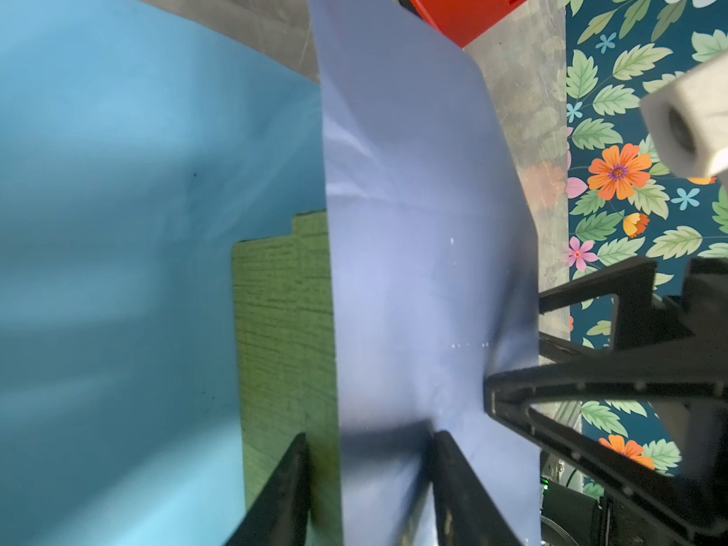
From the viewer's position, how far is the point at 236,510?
12.2 centimetres

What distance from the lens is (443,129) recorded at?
0.09 meters

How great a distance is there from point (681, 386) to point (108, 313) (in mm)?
170

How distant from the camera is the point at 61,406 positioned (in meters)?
0.09

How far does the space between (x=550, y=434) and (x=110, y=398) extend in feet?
0.48

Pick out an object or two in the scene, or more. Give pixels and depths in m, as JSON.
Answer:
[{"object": "gift box", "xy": [280, 331], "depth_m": 0.090}]

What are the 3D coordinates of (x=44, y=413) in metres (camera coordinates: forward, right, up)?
(0.086, -0.087, -0.036)

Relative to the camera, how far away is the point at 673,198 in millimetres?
478

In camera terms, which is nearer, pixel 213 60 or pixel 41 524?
pixel 41 524

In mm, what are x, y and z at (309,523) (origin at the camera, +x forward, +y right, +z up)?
(84, -15, -64)

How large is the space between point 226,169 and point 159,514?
0.374 feet

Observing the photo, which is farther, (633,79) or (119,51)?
(633,79)

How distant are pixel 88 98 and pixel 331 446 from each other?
112 mm

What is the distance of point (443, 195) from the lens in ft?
0.28

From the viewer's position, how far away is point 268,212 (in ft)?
0.42

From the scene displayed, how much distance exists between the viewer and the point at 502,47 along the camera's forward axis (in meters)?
0.29

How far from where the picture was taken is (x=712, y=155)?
0.09 meters

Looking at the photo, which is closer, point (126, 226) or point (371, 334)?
point (371, 334)
